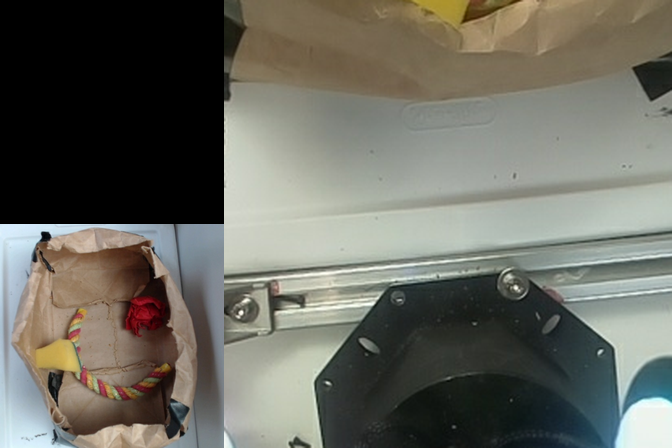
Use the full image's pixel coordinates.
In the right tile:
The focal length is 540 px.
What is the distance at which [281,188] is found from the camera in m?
0.28

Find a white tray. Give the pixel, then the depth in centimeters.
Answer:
[448,173], 27.9 centimeters

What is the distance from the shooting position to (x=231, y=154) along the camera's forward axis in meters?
0.27

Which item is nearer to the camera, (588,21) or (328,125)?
(588,21)

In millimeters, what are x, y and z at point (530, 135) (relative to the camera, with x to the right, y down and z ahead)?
(43, -46, 280)

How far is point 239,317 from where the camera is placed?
0.27m

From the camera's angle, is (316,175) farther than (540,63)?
Yes

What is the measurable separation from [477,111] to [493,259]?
0.08 m

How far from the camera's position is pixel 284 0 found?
0.511ft

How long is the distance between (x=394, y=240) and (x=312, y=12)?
0.14 metres

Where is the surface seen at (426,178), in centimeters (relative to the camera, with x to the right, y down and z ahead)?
(-1.1, -2.4, 27.9)

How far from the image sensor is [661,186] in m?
0.28

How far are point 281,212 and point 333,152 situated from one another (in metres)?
0.04

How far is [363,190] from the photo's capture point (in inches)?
10.91

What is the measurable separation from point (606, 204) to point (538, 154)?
44mm

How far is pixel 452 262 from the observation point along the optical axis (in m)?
0.28

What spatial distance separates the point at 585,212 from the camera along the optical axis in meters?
0.28
